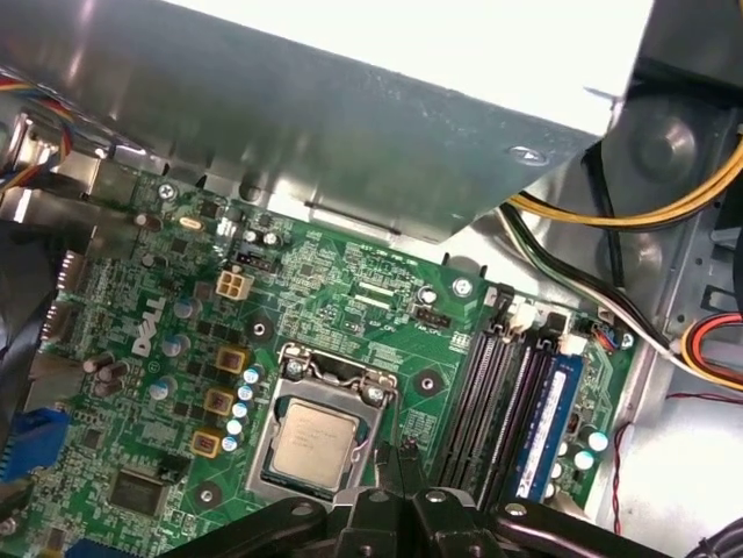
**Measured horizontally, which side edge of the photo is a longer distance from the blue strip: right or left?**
left

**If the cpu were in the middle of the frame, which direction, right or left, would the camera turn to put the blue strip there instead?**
right

